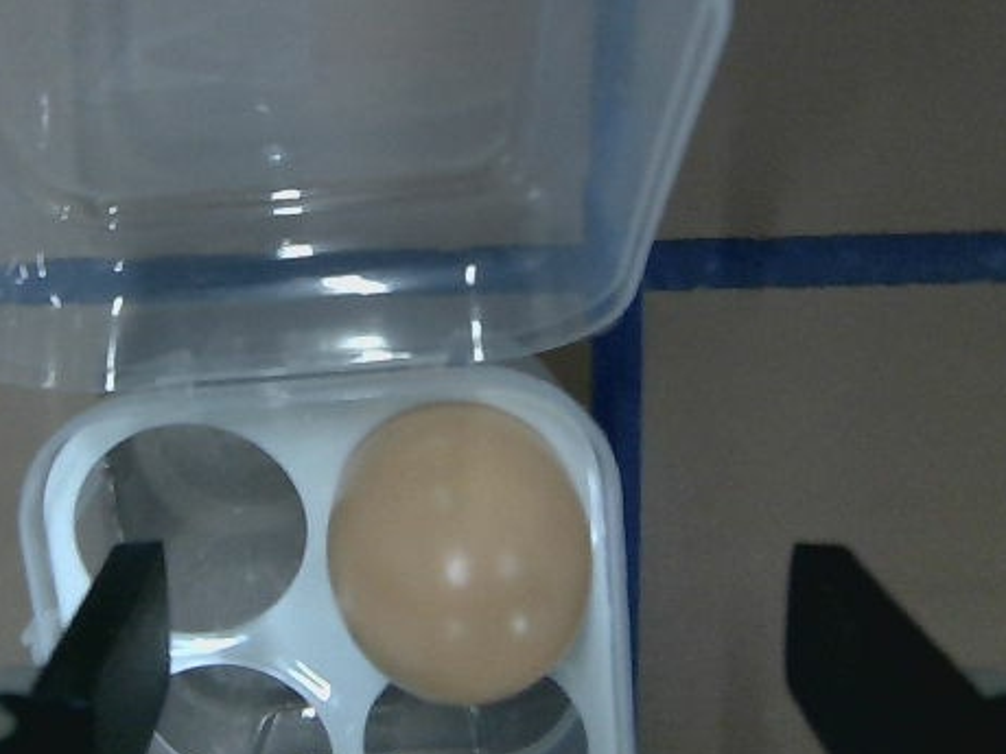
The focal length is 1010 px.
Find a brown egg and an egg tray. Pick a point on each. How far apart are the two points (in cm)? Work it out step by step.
Brown egg: pixel (460, 562), depth ≈ 14.8 cm
Egg tray: pixel (309, 425), depth ≈ 17.2 cm
Difference across the image ≈ 2.9 cm
Depth difference = 17.2 - 14.8 = 2.4 cm
Total distance = √(difference across the image² + depth difference²) = √(2.9² + 2.4²) = 3.8 cm
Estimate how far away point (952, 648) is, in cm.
20.9
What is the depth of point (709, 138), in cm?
19.3
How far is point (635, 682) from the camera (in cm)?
21.1
